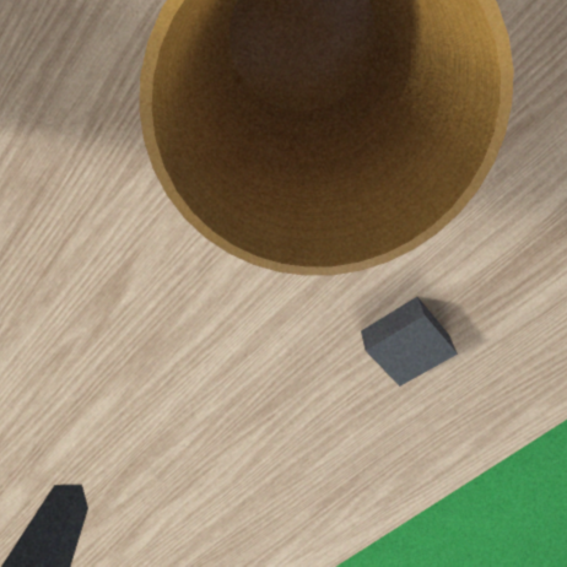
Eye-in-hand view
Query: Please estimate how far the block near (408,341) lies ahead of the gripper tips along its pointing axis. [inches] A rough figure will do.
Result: 7 inches.
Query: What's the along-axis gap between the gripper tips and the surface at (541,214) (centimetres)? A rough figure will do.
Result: 19 centimetres.
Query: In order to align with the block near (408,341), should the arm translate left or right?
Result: Right.
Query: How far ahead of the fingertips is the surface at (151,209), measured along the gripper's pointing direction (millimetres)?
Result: 189 millimetres.
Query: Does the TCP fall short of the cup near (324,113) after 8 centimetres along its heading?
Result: Yes.
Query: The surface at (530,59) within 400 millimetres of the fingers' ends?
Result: Yes.
